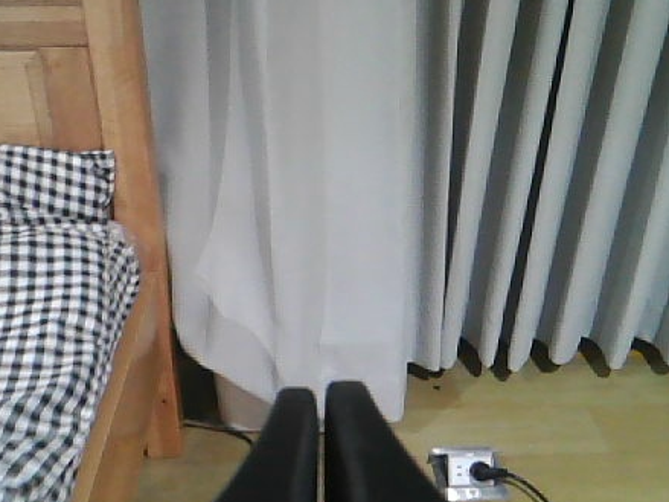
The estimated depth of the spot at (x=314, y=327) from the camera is 1.28 metres.
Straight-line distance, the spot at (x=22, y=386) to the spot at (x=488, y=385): 1.06 metres.
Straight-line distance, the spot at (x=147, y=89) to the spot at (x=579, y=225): 0.83 metres.
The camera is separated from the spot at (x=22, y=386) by 0.75 metres.
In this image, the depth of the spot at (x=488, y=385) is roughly 1.58 metres.
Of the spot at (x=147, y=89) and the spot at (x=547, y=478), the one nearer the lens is the spot at (x=147, y=89).
